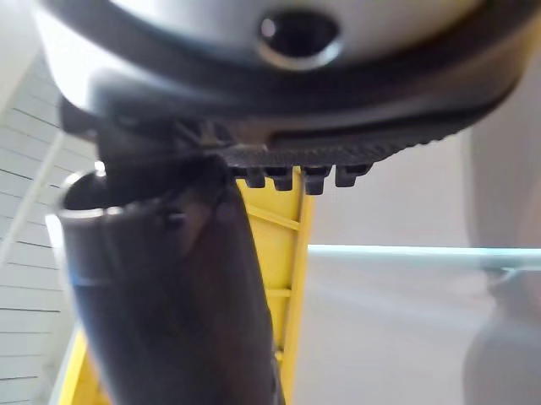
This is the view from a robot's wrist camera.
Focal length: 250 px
is the camera less than 12 centimetres away from the spot at pixel [91, 313]
Write 1 for yes and 0 for no. 1
Give me the range from the camera to the spot at pixel [112, 337]. Tell me briefly. The estimated depth of the spot at pixel [112, 337] from the camera is 5.0 centimetres.
what is distance of the spot at pixel [122, 93] to the camera
Tell me briefly. From where the picture was taken, the spot at pixel [122, 93] is about 4.4 centimetres away.
